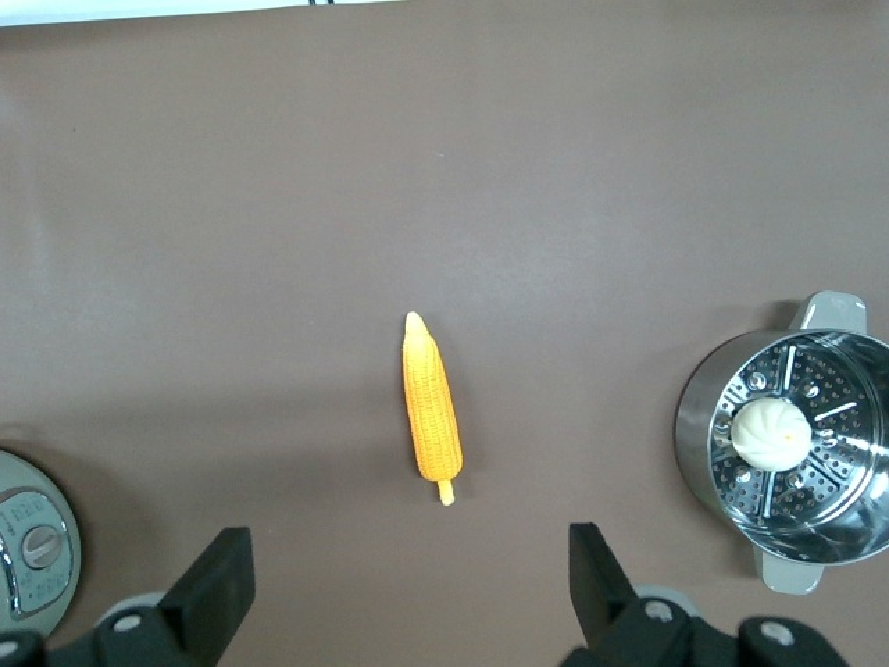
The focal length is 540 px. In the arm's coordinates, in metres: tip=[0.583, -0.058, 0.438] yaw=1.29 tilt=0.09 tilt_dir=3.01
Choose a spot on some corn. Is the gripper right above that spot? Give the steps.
Corn: pixel (427, 395)
Spot straight below the gripper: (439, 385)
Error right in the image ≈ -0.014 m
Error up in the image ≈ -0.010 m
Image right, in the arm's axes = (cos(yaw), sin(yaw)) = (cos(1.29), sin(1.29)) = (0.277, 0.961)
Image up, in the arm's axes = (-sin(yaw), cos(yaw)) = (-0.961, 0.277)
Move = error right × image right + error up × image up = -0.014 × (0.277, 0.961) + (-0.010) × (-0.961, 0.277) = (0.006, -0.016) m
Goal = tip + move = (0.583, -0.058) + (0.006, -0.016) = (0.589, -0.074) m
Distance to move = √(0.006² + (-0.016)²) = 0.017 m
Lined up (within 0.02 m)? 0.017 < 0.02, so yes
